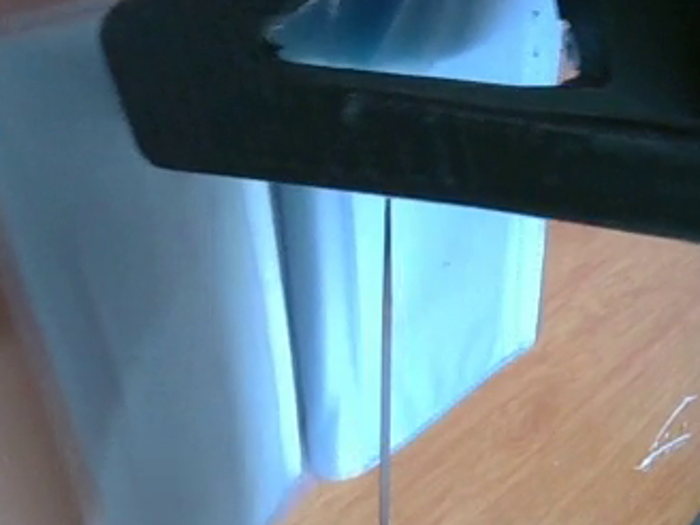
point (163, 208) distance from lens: 12.1 cm
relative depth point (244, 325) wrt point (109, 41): 5.9 cm
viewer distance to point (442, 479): 21.2 cm
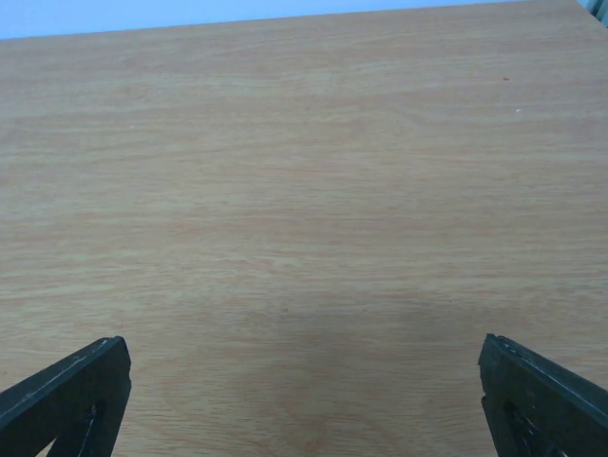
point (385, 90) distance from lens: 29.3 cm
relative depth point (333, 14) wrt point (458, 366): 23.1 cm
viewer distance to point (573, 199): 21.2 cm
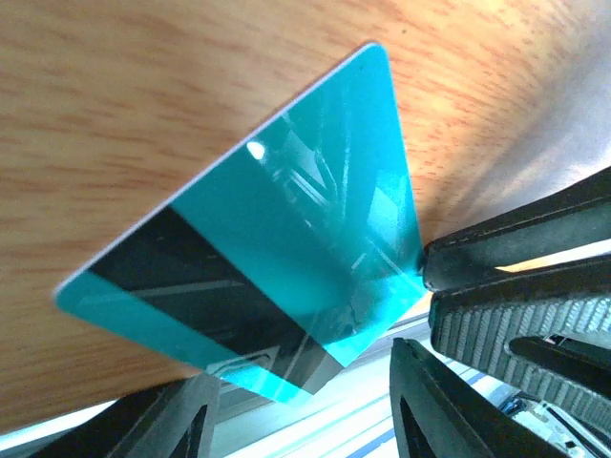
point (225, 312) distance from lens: 6.5 cm
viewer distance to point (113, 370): 5.8 cm
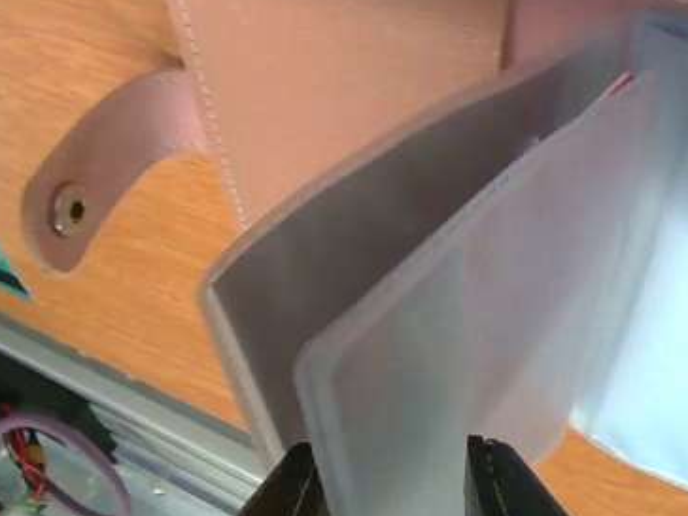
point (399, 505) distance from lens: 10.3 cm
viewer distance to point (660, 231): 10.4 cm
